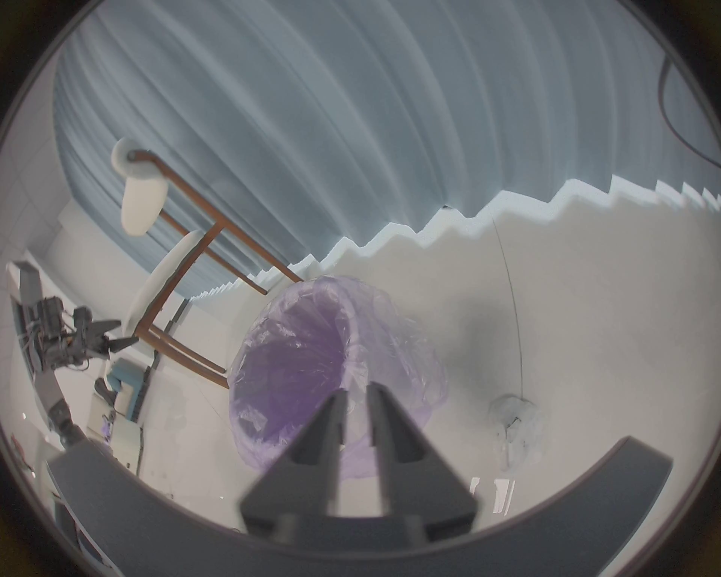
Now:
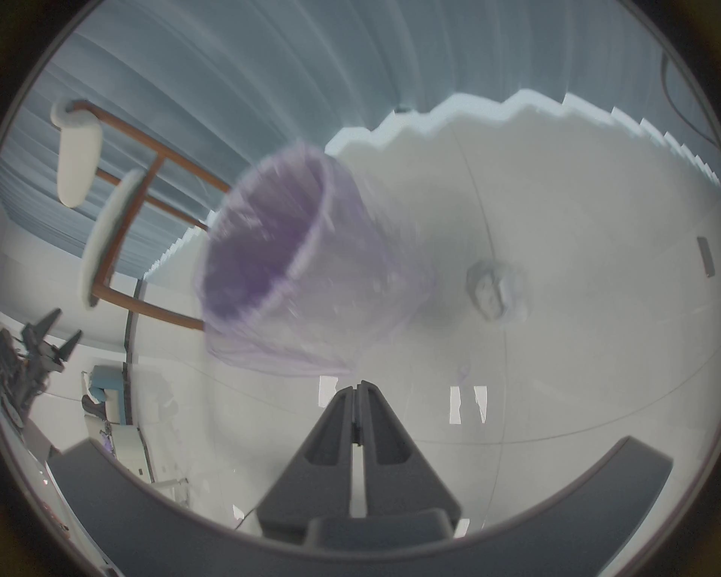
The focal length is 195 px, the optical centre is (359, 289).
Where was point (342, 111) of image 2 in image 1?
[389, 204]
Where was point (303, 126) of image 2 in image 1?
[352, 217]
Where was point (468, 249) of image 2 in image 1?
[494, 386]
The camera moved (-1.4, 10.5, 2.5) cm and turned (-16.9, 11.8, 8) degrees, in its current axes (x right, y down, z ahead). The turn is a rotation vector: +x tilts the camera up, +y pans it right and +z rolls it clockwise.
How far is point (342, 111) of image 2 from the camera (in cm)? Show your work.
Same point in image 1: (389, 204)
Lens distortion: too large to triangulate
Depth by eye ≈ 46.3 cm
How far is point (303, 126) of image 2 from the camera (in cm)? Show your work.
Same point in image 1: (352, 217)
Lens distortion: too large to triangulate
Depth by eye ≈ 45.3 cm
